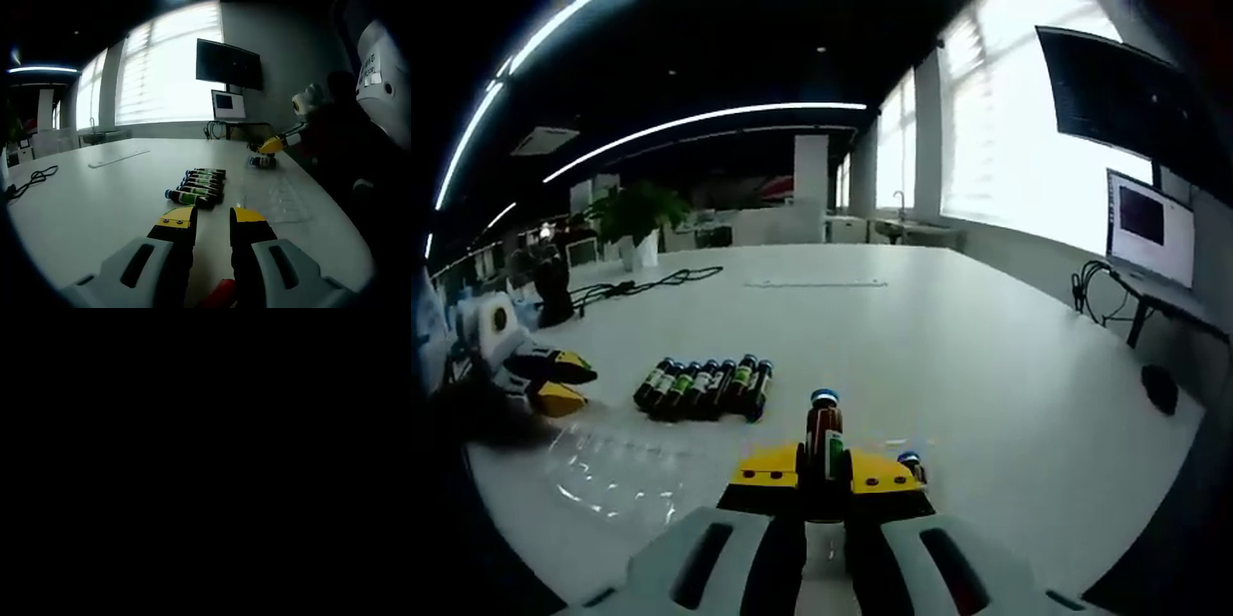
Along the camera's viewing axis, the lone bottle seen at x=909, y=458 is 0.15 m out.
The brown blue-capped bottle seen at x=824, y=431 lies at roughly 0.11 m from the camera.
As the crow flies, the lone bottle seen at x=909, y=458 to the brown blue-capped bottle seen at x=824, y=431 is 0.08 m.
The range from the camera to pixel x=1029, y=437 is 0.17 m.
The depth of pixel x=825, y=114 is 3.91 m.
The depth of pixel x=946, y=204 is 1.88 m.
Depth comparison of pixel x=652, y=265 and pixel x=968, y=161: the farther is pixel x=968, y=161.
The camera sees pixel x=886, y=203 at a depth of 3.51 m.
